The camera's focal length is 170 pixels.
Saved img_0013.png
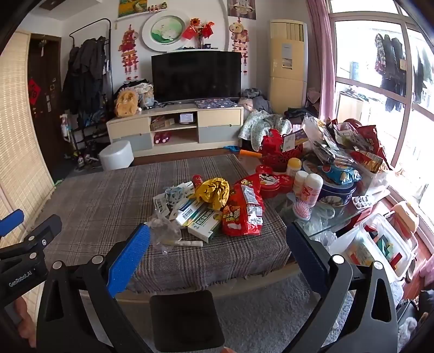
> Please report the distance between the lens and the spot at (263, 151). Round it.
27 inches.
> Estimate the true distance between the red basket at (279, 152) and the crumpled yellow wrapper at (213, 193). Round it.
14 inches.
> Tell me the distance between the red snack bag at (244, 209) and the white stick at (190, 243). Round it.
6 inches.
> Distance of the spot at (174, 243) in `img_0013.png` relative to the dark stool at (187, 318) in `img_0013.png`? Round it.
9 inches.
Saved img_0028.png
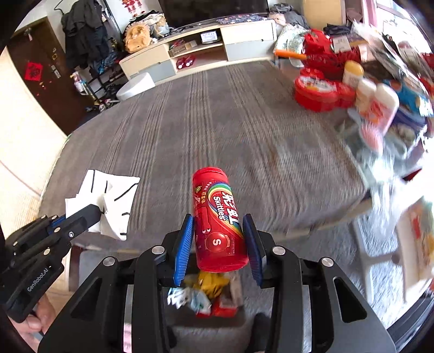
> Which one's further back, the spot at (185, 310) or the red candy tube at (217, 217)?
The spot at (185, 310).
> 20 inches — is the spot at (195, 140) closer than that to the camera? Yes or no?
Yes.
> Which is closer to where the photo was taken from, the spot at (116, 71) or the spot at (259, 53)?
The spot at (259, 53).
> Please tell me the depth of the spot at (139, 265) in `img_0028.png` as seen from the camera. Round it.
3 inches.
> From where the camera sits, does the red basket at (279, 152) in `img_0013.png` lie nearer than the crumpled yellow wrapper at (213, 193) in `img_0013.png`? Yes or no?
No.
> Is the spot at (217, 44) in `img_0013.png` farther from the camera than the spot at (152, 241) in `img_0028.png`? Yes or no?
Yes.
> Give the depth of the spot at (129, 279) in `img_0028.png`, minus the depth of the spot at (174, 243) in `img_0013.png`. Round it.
-13 inches.
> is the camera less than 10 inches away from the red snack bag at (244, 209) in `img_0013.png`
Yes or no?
No.
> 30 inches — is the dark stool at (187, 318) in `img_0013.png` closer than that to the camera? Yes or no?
Yes.
